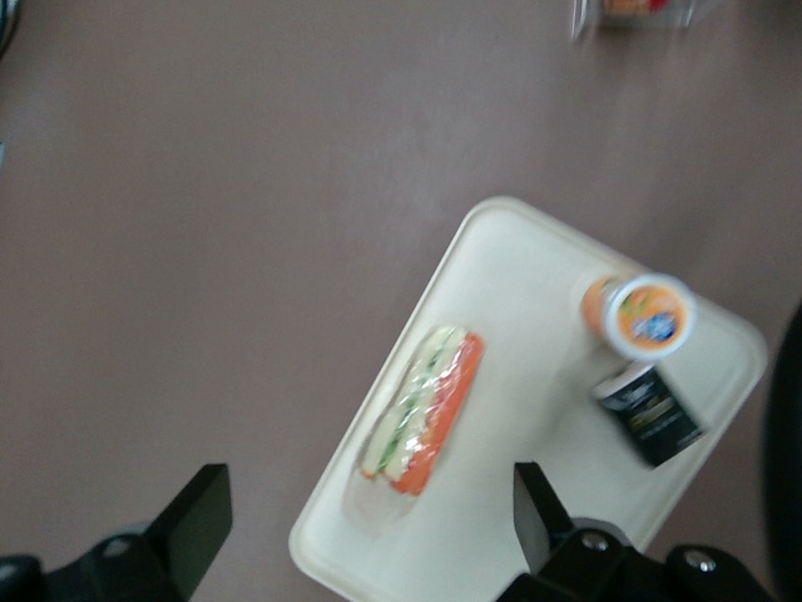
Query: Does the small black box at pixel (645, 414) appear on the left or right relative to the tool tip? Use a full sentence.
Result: With the gripper as reference, the small black box at pixel (645, 414) sits to the right.
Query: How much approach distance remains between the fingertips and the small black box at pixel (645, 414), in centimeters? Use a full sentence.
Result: To be level with the small black box at pixel (645, 414), the gripper must still advance 20.5cm.
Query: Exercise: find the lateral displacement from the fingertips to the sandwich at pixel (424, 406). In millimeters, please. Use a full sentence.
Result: Lining my fingers up with the sandwich at pixel (424, 406) takes a sideways move of 22mm right.
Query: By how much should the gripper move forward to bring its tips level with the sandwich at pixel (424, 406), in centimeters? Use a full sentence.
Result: Along the gripper's pointing direction, the sandwich at pixel (424, 406) lies ahead of the fingertips by 19.4cm.
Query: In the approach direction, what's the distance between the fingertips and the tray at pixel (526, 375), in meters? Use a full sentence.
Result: Depth-wise, along the approach, the tray at pixel (526, 375) lies in front of the fingers by 0.249m.
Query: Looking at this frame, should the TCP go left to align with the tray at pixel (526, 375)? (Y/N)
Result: N
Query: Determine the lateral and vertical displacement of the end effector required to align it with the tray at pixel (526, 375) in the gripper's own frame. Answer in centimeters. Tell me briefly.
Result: Move the gripper 11.0cm right and 4.1cm down.
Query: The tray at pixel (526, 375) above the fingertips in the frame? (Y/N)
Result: Y.
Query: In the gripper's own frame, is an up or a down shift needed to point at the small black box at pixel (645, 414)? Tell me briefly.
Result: Move down.
